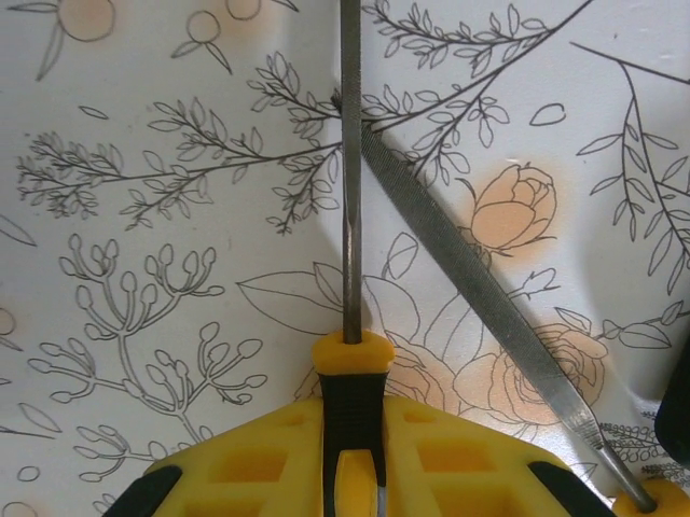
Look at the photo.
Q1. camera to the spot at column 565, row 252 distance pls
Report lengths in cm. Number only.
A1. 8.9

Q2. The spot at column 86, row 18 to the spot at column 29, row 74, how far (cm)? Number only.
A2. 1.6

Q3. What's the depth of the spot at column 457, row 458 in this frame (cm)? Number only.
A3. 7.2

Q4. What's the spatial distance between the spot at column 160, row 51 and the spot at column 76, row 396 (cm)? Number only.
A4. 8.1

